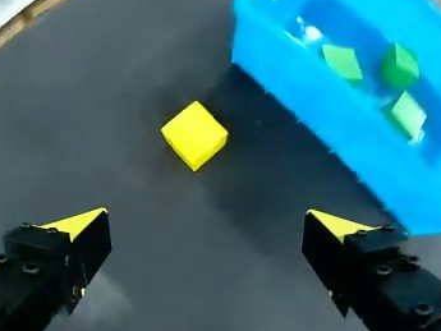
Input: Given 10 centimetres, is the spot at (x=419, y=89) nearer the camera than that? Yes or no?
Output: no
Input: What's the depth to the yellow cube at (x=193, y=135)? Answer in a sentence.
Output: The yellow cube at (x=193, y=135) has a depth from the camera of 16.6 centimetres.
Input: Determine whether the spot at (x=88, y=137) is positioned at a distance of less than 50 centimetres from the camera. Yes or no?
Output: yes
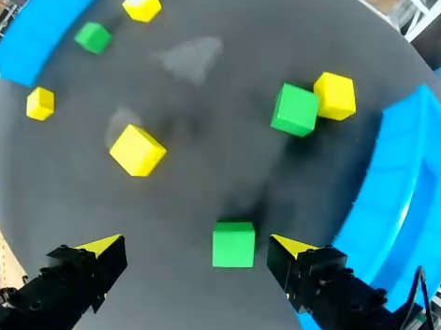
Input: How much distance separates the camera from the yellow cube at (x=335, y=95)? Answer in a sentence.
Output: The camera sees the yellow cube at (x=335, y=95) at a depth of 13.1 centimetres.
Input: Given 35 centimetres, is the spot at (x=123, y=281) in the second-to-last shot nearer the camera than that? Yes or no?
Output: yes
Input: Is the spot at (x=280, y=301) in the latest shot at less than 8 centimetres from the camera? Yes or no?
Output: no
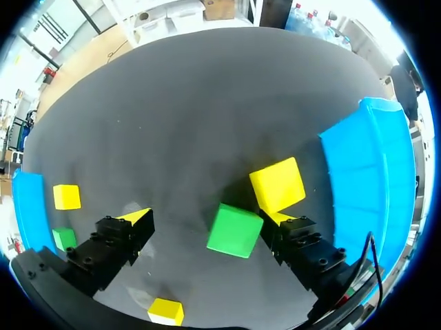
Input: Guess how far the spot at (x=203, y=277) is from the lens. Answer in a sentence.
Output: Measured from the camera, the spot at (x=203, y=277) is 10.2 centimetres away.
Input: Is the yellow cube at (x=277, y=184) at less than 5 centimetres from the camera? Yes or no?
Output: no
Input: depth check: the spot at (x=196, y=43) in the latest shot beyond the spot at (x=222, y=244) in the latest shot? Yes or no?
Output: yes
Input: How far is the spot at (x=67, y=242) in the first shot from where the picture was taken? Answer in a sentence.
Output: The camera is separated from the spot at (x=67, y=242) in the first shot by 7.4 centimetres.
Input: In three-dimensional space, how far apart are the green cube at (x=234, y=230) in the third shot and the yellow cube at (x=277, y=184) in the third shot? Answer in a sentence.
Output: The direct distance between the green cube at (x=234, y=230) in the third shot and the yellow cube at (x=277, y=184) in the third shot works out to 3.8 centimetres.
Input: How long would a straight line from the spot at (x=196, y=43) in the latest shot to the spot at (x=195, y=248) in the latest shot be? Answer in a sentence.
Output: The spot at (x=196, y=43) in the latest shot and the spot at (x=195, y=248) in the latest shot are 22.7 centimetres apart.
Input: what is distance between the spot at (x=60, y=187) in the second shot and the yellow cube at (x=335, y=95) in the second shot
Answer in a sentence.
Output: Measured point to point, the spot at (x=60, y=187) in the second shot and the yellow cube at (x=335, y=95) in the second shot are 30.3 centimetres apart.
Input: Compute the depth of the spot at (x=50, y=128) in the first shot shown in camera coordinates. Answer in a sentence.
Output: The camera sees the spot at (x=50, y=128) in the first shot shown at a depth of 18.9 centimetres.
